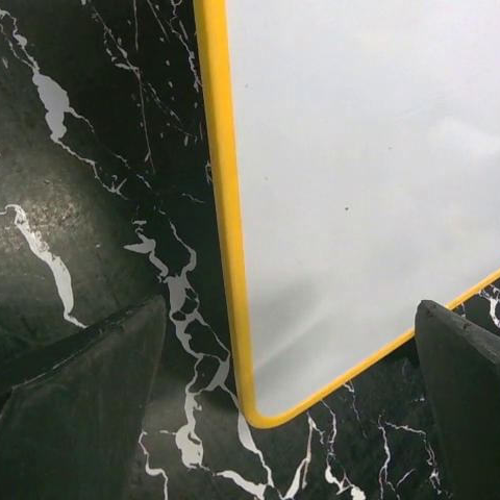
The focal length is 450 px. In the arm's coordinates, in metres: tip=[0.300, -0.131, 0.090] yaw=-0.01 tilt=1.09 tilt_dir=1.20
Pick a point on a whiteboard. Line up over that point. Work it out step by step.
Whiteboard: at (421, 122)
Where the gripper would land: (266, 307)
Error right in the image ≈ 0.048 m
Error up in the image ≈ 0.068 m
Image right, in the arm's axes = (cos(yaw), sin(yaw)) = (cos(-0.01), sin(-0.01)) = (1.000, -0.010)
Image up, in the arm's axes = (-sin(yaw), cos(yaw)) = (0.010, 1.000)
Move = error right × image right + error up × image up = 0.048 × (1.000, -0.010) + 0.068 × (0.010, 1.000) = (0.049, 0.068) m
New position = tip + move = (0.300, -0.131) + (0.049, 0.068) = (0.349, -0.063) m
Distance to move = √(0.049² + 0.068²) = 0.084 m
Lined up before moving (within 0.02 m)? 0.084 ≥ 0.02, so no
